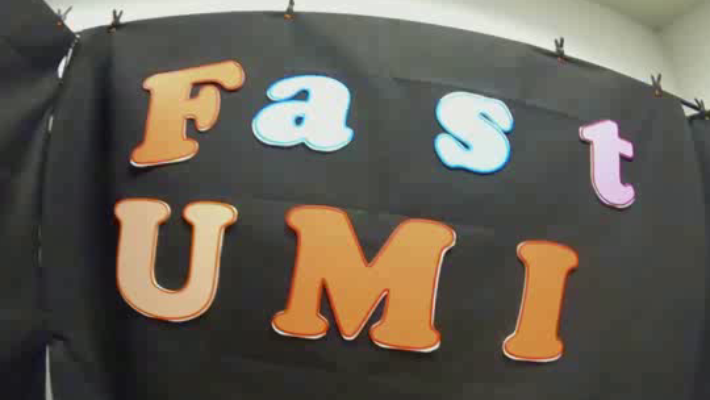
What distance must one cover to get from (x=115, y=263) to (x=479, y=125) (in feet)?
3.212

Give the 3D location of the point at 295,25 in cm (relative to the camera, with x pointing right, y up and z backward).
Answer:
(-15.6, 58.2, -111.1)

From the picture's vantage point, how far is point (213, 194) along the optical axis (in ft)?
3.088

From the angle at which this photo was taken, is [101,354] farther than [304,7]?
No

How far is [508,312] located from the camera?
0.864m

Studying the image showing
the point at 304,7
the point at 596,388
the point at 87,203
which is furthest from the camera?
the point at 304,7

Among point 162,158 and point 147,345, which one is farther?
point 162,158

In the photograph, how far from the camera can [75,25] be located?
41.71 inches

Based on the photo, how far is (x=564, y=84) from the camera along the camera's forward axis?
108.1 centimetres

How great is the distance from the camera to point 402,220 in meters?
0.933

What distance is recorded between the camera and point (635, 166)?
1.005 m

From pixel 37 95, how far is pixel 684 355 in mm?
1943

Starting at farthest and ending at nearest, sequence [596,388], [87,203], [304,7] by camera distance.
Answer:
1. [304,7]
2. [87,203]
3. [596,388]

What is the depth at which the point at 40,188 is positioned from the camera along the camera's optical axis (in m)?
0.906

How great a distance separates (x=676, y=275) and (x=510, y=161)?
1.937ft

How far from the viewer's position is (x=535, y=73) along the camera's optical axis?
1.086 meters

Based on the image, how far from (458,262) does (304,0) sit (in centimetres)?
96.7

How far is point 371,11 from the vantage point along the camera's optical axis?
45.44 inches

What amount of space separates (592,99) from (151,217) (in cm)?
124.5

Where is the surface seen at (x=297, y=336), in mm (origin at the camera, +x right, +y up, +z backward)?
(-122, -327, -844)

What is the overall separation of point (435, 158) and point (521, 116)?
0.941 feet

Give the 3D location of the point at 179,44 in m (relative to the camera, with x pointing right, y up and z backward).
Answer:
(-0.482, 0.547, -1.079)
